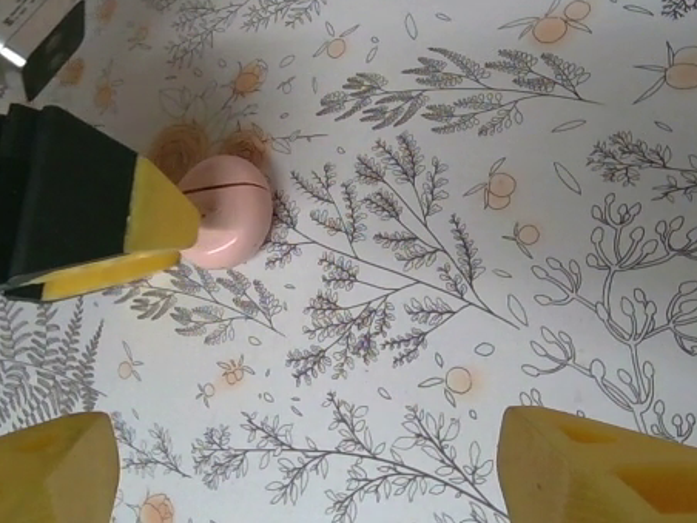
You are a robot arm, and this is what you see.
Input: Can you tell me the distance from the gripper's fingers to the earbud?
Output: approximately 17.1 centimeters
